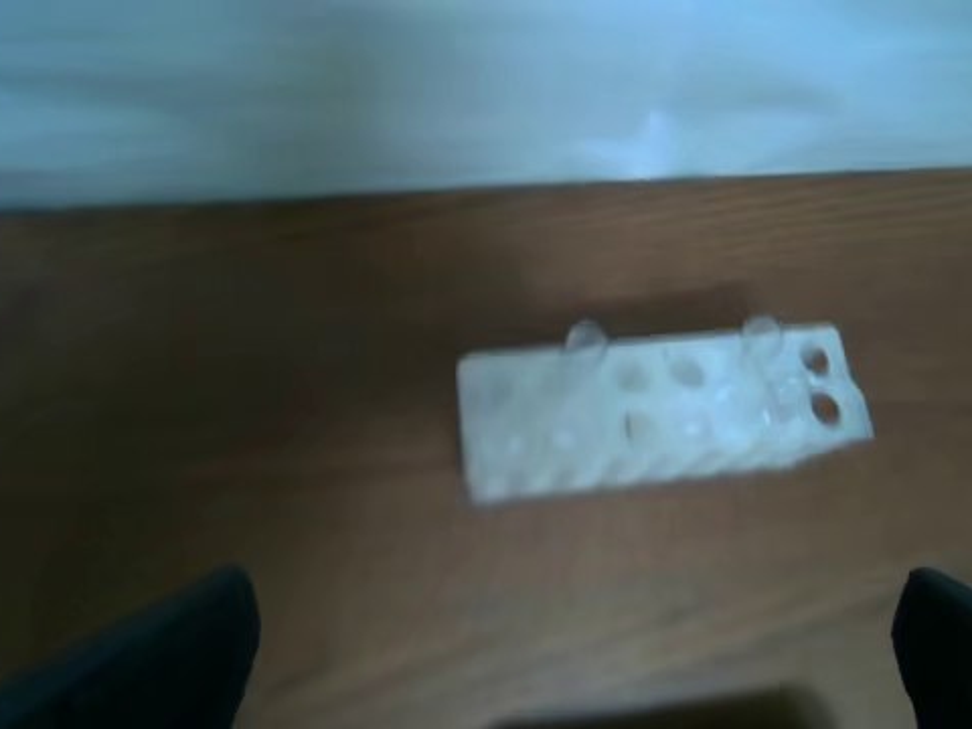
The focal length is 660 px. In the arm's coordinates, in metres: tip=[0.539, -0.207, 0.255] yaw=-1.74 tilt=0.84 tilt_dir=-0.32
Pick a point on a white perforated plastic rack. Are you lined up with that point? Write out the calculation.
White perforated plastic rack: pixel (596, 414)
Going straight down, the gripper lands at: (516, 609)
Error right in the image ≈ 0.026 m
Error up in the image ≈ 0.080 m
Image right, in the arm's axes = (cos(yaw), sin(yaw)) = (cos(-1.74), sin(-1.74)) = (-0.168, -0.986)
Image up, in the arm's axes = (-sin(yaw), cos(yaw)) = (0.986, -0.168)
Move = error right × image right + error up × image up = 0.026 × (-0.168, -0.986) + 0.080 × (0.986, -0.168) = (0.075, -0.039) m
New position = tip + move = (0.539, -0.207) + (0.075, -0.039) = (0.614, -0.246) m
Distance to move = √(0.075² + (-0.039)²) = 0.085 m
Lined up (within 0.02 m)? 0.085 ≥ 0.02, so no
